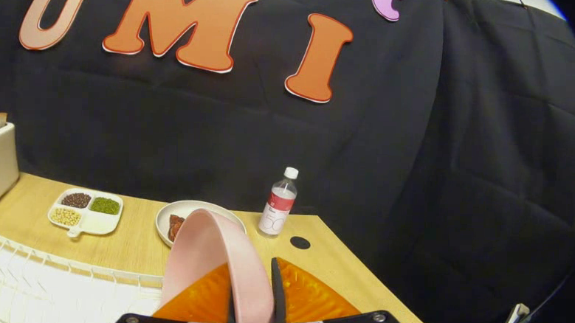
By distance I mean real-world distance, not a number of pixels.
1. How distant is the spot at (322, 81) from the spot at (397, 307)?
682 millimetres
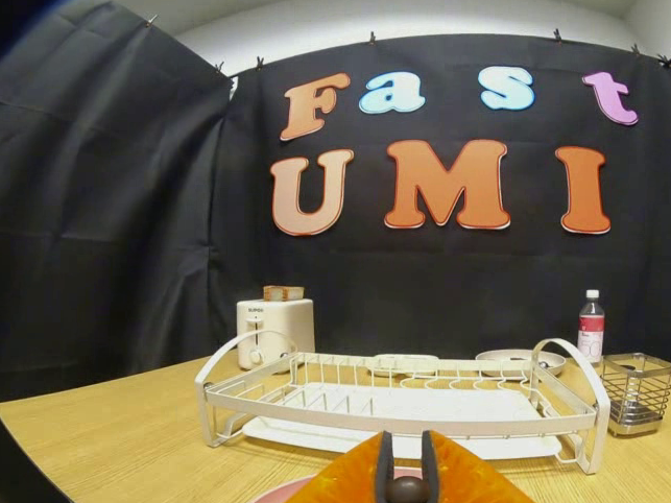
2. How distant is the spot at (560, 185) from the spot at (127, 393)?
1151 millimetres
